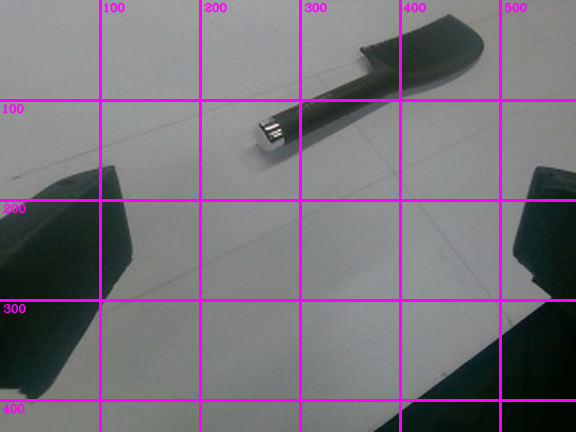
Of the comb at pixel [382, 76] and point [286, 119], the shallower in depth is point [286, 119].
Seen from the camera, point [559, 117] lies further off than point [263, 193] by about 5.5 cm.
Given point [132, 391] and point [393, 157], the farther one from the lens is point [393, 157].
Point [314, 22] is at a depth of 30.3 cm.
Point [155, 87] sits 25.6 cm from the camera.
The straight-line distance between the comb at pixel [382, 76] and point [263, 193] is 12.0 cm.
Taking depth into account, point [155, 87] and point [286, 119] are 9.3 cm apart.
